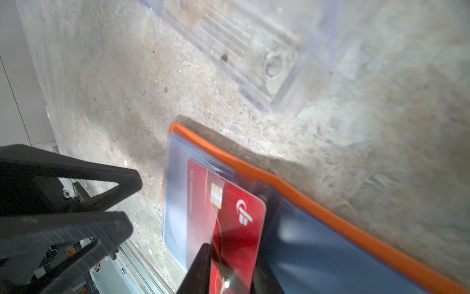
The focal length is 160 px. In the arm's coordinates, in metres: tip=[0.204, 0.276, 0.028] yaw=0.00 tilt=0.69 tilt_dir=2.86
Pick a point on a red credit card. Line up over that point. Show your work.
Red credit card: pixel (226, 211)
Going straight down, the gripper lands at: (224, 253)
Gap right in the picture ~ -0.002 m
Gap up in the picture ~ 0.023 m
Picture right, in the arm's axes = (cos(yaw), sin(yaw)) = (cos(0.00), sin(0.00)) = (1.000, 0.000)
Picture up, in the arm's axes = (-sin(yaw), cos(yaw)) = (0.000, 1.000)
Move = gap right * picture right + gap up * picture up = -0.002 * (1.000, 0.000) + 0.023 * (0.000, 1.000) = (-0.002, 0.023) m
New position = tip + move = (0.204, 0.276) + (-0.002, 0.023) = (0.202, 0.299) m
Length of the move = sqrt((-0.002)**2 + 0.023**2) = 0.023 m
Lined up before the move (within 0.02 m)? 0.023 >= 0.02, so no
